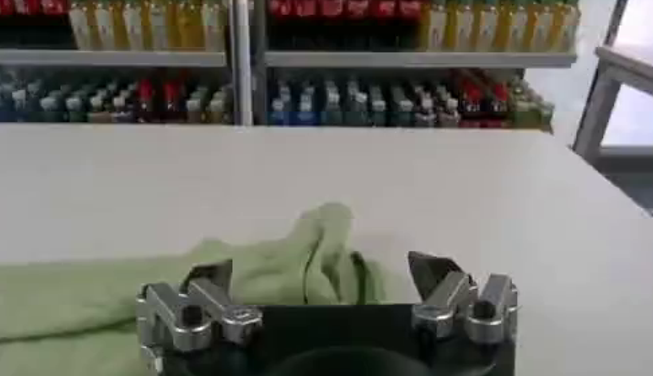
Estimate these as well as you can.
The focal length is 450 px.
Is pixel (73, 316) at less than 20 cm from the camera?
No
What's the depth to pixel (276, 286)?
About 31.4 cm
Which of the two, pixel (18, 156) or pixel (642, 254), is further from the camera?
Pixel (18, 156)
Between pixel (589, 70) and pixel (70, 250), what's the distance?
About 199.3 cm
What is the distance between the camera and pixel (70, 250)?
About 35.8 cm
